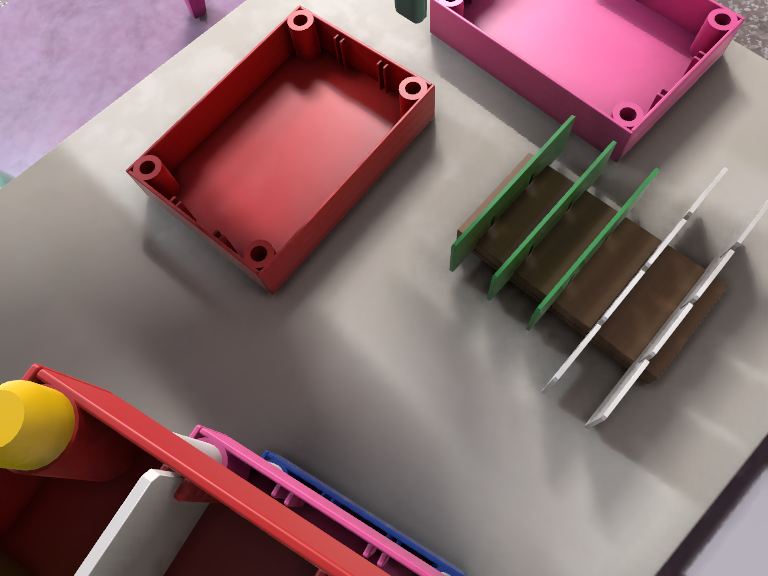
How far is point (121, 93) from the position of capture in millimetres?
1520

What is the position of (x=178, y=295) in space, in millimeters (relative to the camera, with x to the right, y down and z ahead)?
(-164, 6, 471)

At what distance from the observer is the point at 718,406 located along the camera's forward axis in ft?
1.347

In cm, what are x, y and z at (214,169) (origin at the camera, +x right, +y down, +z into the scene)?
(-14.6, -10.2, 50.6)

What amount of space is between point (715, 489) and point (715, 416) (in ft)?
0.160

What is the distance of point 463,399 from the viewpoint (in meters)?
0.425

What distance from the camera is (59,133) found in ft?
4.885

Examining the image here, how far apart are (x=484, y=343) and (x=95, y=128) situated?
398 mm

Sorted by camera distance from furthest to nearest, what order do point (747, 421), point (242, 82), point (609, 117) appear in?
point (242, 82) → point (609, 117) → point (747, 421)

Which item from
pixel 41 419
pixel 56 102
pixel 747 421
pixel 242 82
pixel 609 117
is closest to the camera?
pixel 41 419

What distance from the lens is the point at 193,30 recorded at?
1578mm

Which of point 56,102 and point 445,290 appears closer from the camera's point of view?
point 445,290

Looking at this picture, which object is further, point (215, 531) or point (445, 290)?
point (445, 290)

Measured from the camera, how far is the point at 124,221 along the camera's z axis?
49.9 cm

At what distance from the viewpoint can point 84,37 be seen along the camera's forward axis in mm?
1598

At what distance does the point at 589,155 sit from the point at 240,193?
293mm

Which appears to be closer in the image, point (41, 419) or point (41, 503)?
point (41, 419)

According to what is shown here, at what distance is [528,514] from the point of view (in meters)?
0.395

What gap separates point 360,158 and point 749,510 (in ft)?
1.241

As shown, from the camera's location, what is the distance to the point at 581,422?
41.4cm

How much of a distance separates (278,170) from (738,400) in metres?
0.392

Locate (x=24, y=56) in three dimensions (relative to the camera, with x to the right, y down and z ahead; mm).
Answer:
(-969, -624, 1590)

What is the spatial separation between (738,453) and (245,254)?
370mm
